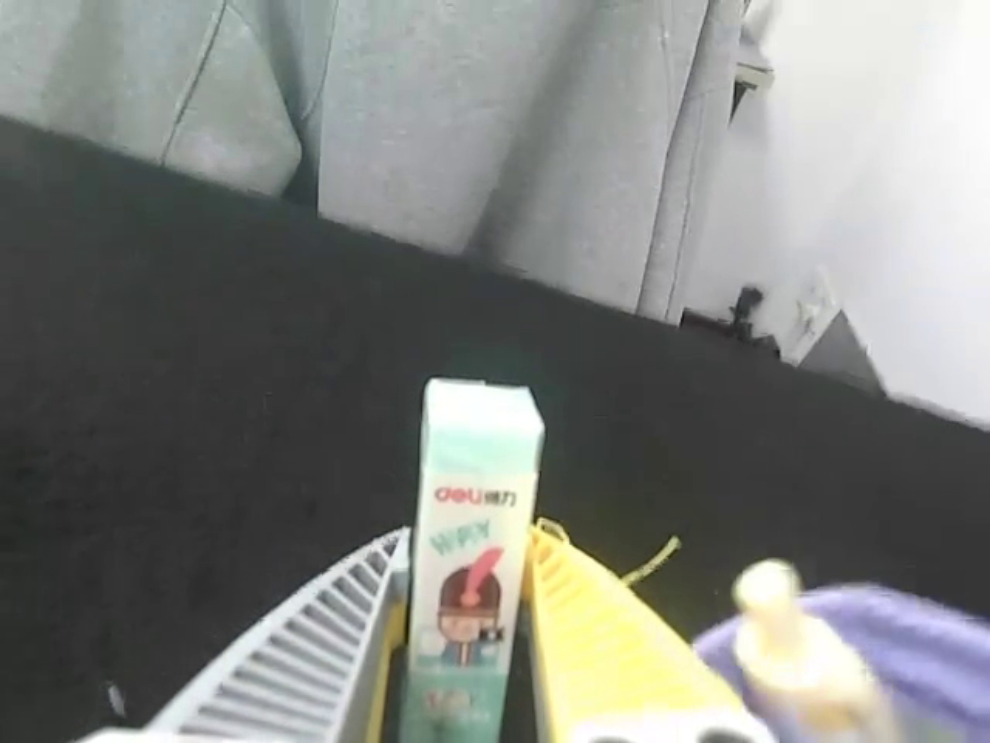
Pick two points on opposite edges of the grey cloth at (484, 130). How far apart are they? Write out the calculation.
Physical size ≈ 36.4 cm
Edges: (324, 109), (712, 160)
Apparent size = √((712 − 324)² + (160 − 109)²) = 391 px
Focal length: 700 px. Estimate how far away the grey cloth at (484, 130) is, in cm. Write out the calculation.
Distance = focal length × physical size ÷ apparent size = 700 × 36.4 ÷ 391 = 65.2 cm
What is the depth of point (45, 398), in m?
0.284
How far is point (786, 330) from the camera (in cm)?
169.1
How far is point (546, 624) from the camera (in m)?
0.102
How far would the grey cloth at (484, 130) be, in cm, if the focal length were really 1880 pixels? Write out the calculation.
Distance = focal length × physical size ÷ apparent size = 1880 × 36.4 ÷ 391 = 175.0 cm
